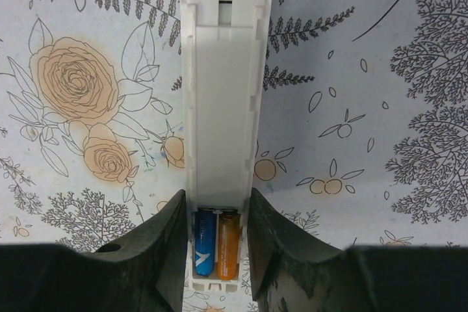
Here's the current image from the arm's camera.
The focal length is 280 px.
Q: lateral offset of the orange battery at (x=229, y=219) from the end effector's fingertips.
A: right by 0.5 centimetres
